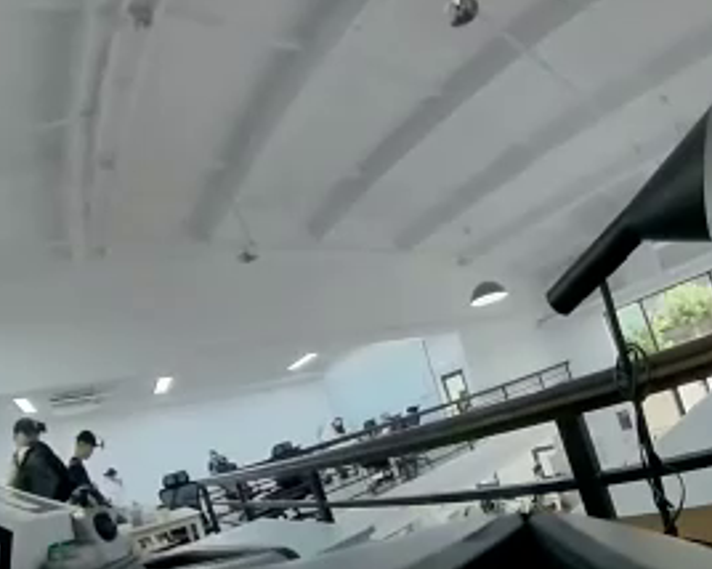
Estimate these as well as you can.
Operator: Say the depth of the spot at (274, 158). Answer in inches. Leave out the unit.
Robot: 174.5
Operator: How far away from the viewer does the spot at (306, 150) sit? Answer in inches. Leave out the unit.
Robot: 174.0
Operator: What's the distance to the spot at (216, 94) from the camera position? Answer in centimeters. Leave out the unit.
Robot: 350.0
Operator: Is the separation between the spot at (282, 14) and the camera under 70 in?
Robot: no
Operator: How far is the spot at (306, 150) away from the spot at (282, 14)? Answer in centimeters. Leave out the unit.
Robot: 161.0
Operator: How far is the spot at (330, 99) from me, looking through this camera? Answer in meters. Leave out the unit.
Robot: 3.833
